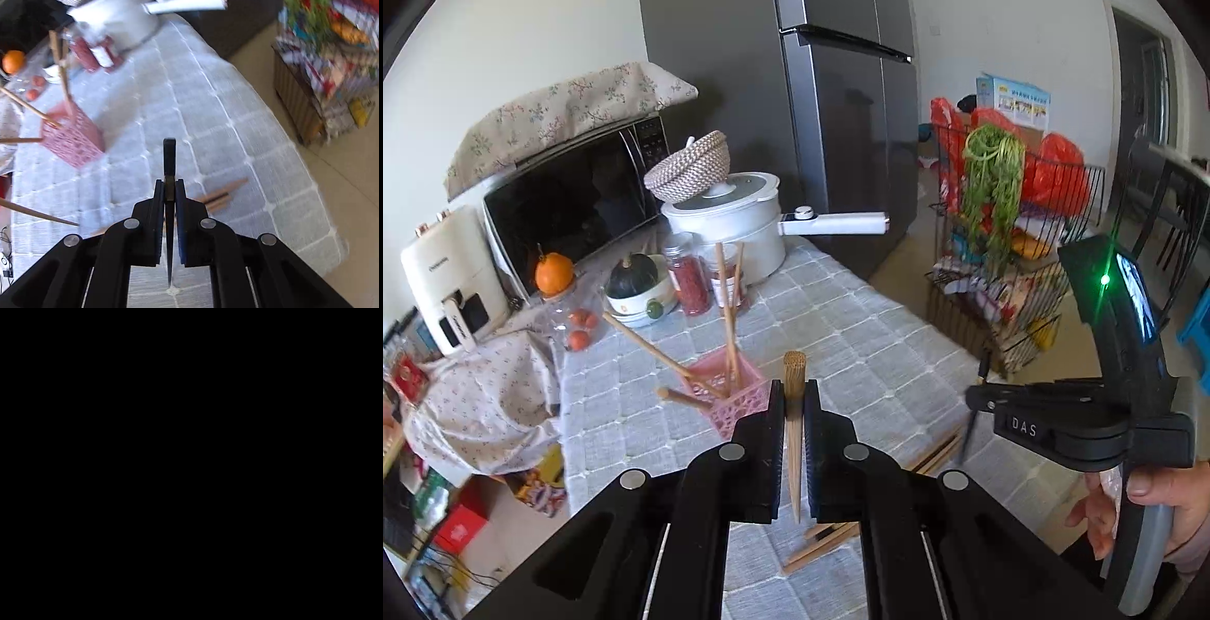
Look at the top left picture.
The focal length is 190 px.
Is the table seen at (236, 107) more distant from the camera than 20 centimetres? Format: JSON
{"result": true}
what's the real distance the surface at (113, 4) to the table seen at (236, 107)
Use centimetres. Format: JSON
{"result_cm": 37.2}
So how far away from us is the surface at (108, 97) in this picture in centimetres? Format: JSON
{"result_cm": 39.4}
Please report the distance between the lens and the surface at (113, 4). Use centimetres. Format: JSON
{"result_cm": 32.6}
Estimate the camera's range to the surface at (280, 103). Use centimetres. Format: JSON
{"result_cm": 65.9}
